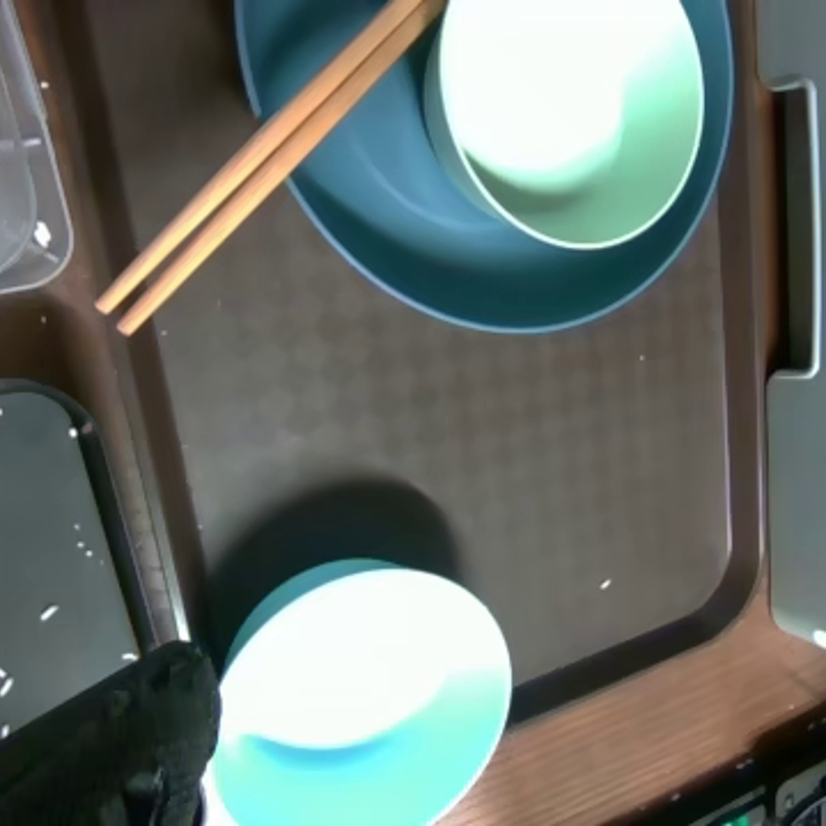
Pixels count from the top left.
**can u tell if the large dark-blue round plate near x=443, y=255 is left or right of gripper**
I'm going with left.

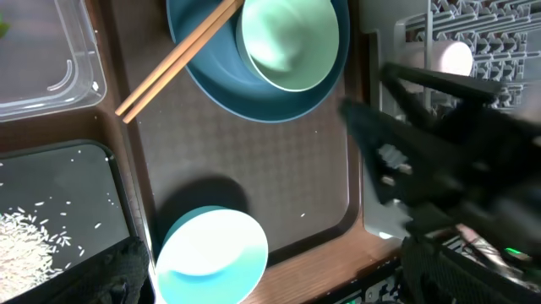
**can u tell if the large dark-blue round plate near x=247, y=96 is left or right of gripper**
I'm going with left.

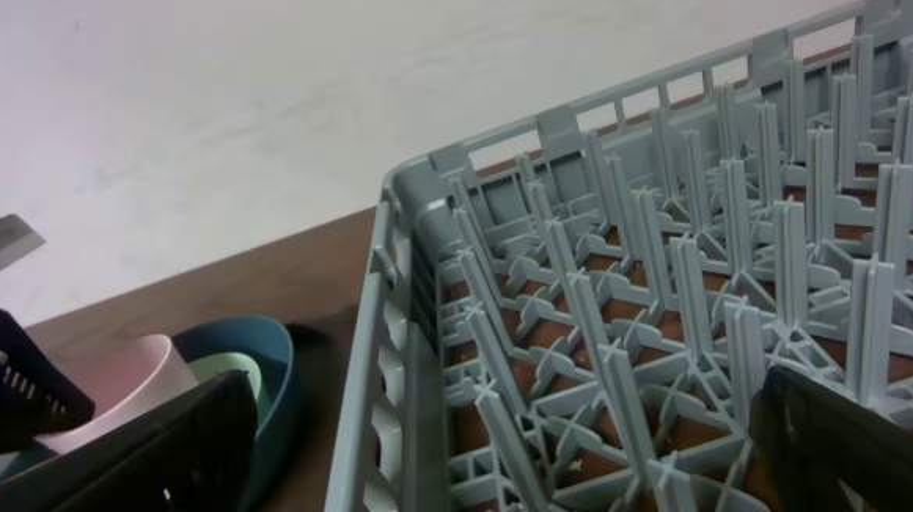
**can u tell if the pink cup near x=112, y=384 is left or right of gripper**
I'm going with left.

